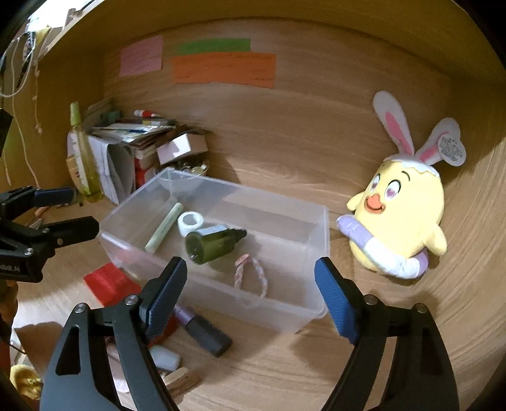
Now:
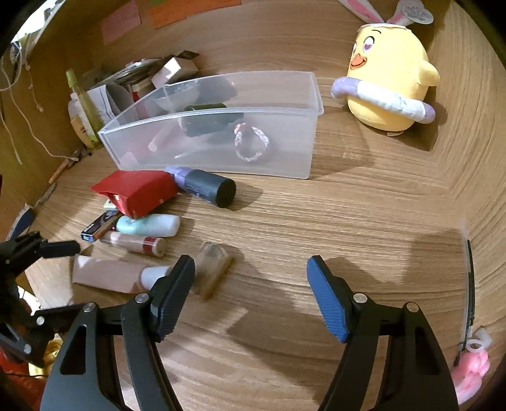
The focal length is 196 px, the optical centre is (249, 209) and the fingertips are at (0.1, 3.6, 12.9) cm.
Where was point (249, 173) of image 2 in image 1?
[244, 320]
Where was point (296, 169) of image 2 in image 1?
[288, 324]
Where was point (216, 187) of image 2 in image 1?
[218, 347]
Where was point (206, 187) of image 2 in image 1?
[209, 342]
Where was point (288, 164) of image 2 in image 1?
[281, 319]
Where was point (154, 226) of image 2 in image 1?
[158, 361]
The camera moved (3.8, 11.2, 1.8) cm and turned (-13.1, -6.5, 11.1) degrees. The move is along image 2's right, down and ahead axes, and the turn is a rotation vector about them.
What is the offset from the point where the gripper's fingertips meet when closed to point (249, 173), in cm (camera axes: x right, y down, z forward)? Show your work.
In image 1: (244, 320)
Lens distortion: too large to triangulate
Depth by eye ≈ 19.8 cm
Right of the camera = (x − centre x) × depth ÷ focal length = (249 − 249) × 19.8 ÷ 196 = 0.0 cm
Down from the camera = (y − centre y) × depth ÷ focal length = (173 − 209) × 19.8 ÷ 196 = -3.6 cm
Offset = (right, down, depth) − fingertips = (0.0, -3.6, 19.8) − (0.1, 3.6, 12.9) = (-0.1, -7.2, 6.9) cm
Would the fingertips close on that exact spot? no
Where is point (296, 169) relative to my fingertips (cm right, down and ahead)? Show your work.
In image 1: (288, 324)
Lens distortion: too large to triangulate
Depth by eye ≈ 17.9 cm
Right of the camera ≈ 4.4 cm
Down from the camera ≈ -3.8 cm
Offset = (right, down, depth) − fingertips = (4.4, -3.8, 17.9) − (0.1, 3.6, 12.9) = (4.3, -7.4, 5.0) cm
Would the fingertips close on that exact spot? no
